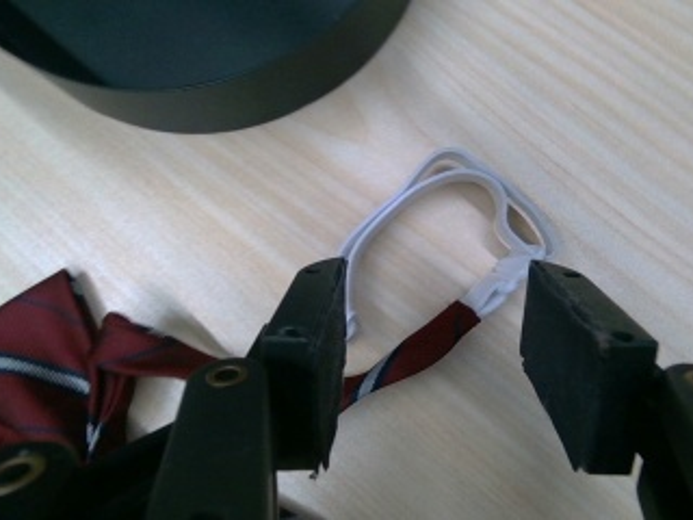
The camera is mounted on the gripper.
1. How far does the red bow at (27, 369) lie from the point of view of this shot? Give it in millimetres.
Somewhere near 146 millimetres.
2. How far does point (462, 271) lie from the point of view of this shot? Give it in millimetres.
Somewhere near 143 millimetres.
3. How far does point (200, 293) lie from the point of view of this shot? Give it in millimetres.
Somewhere near 151 millimetres.
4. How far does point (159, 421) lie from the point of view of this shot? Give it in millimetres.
Somewhere near 148 millimetres.
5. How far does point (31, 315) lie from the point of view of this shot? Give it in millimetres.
Somewhere near 150 millimetres.
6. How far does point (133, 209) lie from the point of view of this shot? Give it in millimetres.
Somewhere near 157 millimetres.
